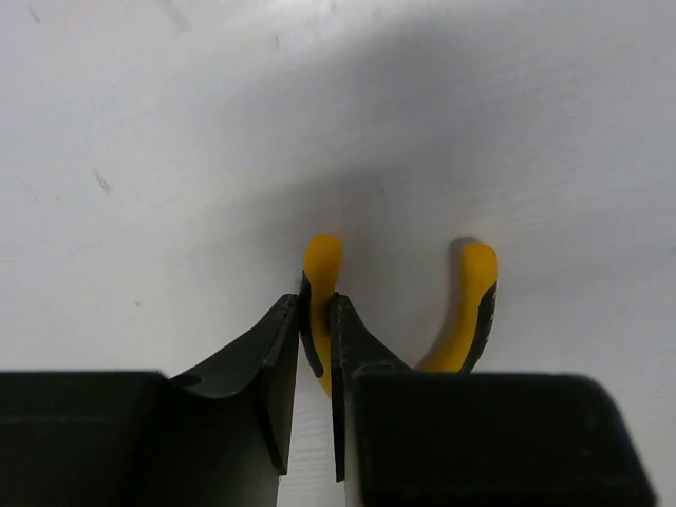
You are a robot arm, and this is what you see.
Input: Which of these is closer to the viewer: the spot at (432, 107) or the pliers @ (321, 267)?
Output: spot at (432, 107)
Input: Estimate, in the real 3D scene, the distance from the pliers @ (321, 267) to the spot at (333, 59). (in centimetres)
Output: 6.6
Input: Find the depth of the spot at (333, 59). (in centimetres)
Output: 11.7
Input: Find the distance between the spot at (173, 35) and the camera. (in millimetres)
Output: 119
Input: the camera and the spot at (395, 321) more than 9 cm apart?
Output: Yes
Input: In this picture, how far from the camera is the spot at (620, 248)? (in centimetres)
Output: 13.2
